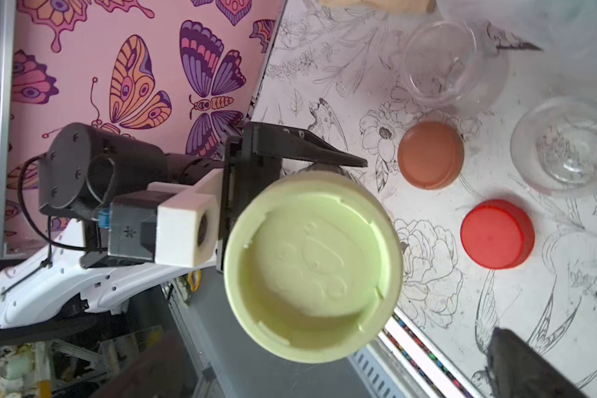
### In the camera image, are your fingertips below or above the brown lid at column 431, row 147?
below

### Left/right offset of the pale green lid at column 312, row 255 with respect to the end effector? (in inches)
0.5 in left

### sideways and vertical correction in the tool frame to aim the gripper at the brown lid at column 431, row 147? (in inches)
4.7 in right; 2.5 in down

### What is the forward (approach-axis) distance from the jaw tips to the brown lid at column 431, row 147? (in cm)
30.6 cm

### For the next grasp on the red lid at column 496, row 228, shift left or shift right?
right

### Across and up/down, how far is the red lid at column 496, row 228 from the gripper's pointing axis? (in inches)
6.7 in right; 4.4 in down

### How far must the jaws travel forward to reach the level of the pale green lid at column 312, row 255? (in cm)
5.6 cm

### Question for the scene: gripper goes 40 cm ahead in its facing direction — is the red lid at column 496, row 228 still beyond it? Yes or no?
no

